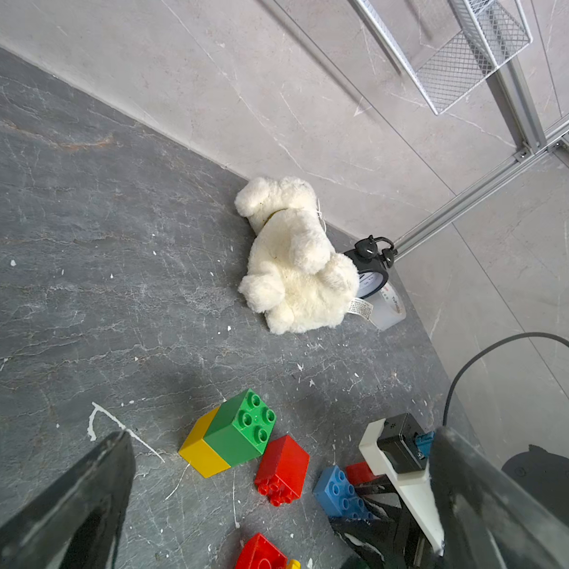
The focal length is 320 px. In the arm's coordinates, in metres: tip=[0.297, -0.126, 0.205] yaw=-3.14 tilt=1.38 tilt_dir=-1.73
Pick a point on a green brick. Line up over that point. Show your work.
Green brick: at (242, 423)
Going straight down, the gripper lands at: (79, 557)
Error right in the picture ~ 0.056 m
Error up in the picture ~ 0.064 m
Picture right, in the arm's axes = (cos(yaw), sin(yaw)) = (cos(-3.14), sin(-3.14)) = (-1.000, -0.002)
Picture up, in the arm's axes = (-sin(yaw), cos(yaw)) = (0.002, -1.000)
Move = error right * picture right + error up * picture up = 0.056 * (-1.000, -0.002) + 0.064 * (0.002, -1.000) = (-0.056, -0.064) m
Goal = tip + move = (0.297, -0.126) + (-0.056, -0.064) = (0.241, -0.190) m
Distance to move = sqrt((-0.056)**2 + (-0.064)**2) = 0.085 m
Already lined up (within 0.02 m)? 0.085 >= 0.02, so no
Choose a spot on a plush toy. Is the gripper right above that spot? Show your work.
Plush toy: at (299, 285)
Going straight down, the gripper lands at: (79, 557)
Error right in the picture ~ 0.133 m
Error up in the picture ~ 0.257 m
Picture right, in the arm's axes = (cos(yaw), sin(yaw)) = (cos(-3.14), sin(-3.14)) = (-1.000, -0.002)
Picture up, in the arm's axes = (-sin(yaw), cos(yaw)) = (0.002, -1.000)
Move = error right * picture right + error up * picture up = 0.133 * (-1.000, -0.002) + 0.257 * (0.002, -1.000) = (-0.132, -0.257) m
Goal = tip + move = (0.297, -0.126) + (-0.132, -0.257) = (0.165, -0.383) m
Distance to move = sqrt((-0.132)**2 + (-0.257)**2) = 0.289 m
Lined up (within 0.02 m)? 0.289 >= 0.02, so no
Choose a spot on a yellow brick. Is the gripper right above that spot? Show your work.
Yellow brick: at (198, 453)
Going straight down, the gripper lands at: (79, 557)
Error right in the picture ~ 0.055 m
Error up in the picture ~ 0.062 m
Picture right, in the arm's axes = (cos(yaw), sin(yaw)) = (cos(-3.14), sin(-3.14)) = (-1.000, -0.002)
Picture up, in the arm's axes = (-sin(yaw), cos(yaw)) = (0.002, -1.000)
Move = error right * picture right + error up * picture up = 0.055 * (-1.000, -0.002) + 0.062 * (0.002, -1.000) = (-0.055, -0.062) m
Goal = tip + move = (0.297, -0.126) + (-0.055, -0.062) = (0.242, -0.188) m
Distance to move = sqrt((-0.055)**2 + (-0.062)**2) = 0.083 m
Lined up (within 0.02 m)? 0.083 >= 0.02, so no
